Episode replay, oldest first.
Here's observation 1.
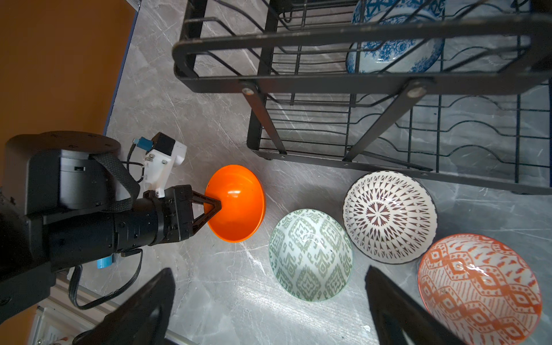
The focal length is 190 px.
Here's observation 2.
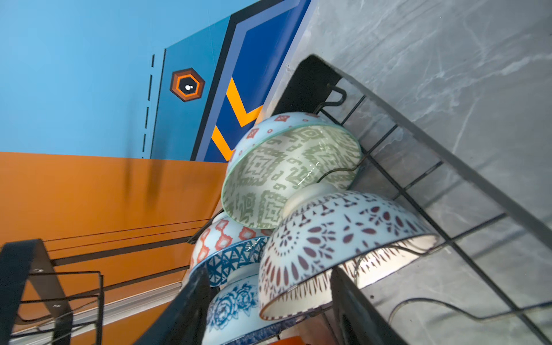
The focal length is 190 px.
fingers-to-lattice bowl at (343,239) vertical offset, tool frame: 2.3 centimetres up
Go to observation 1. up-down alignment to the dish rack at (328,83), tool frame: 7.7 centimetres up
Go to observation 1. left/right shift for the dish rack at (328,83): 3.6 centimetres right
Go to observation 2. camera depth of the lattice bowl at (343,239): 8.5 centimetres
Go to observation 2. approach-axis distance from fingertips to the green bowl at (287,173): 12.4 centimetres
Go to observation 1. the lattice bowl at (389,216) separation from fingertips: 27.2 centimetres
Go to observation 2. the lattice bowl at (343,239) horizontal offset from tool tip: 3.4 centimetres right
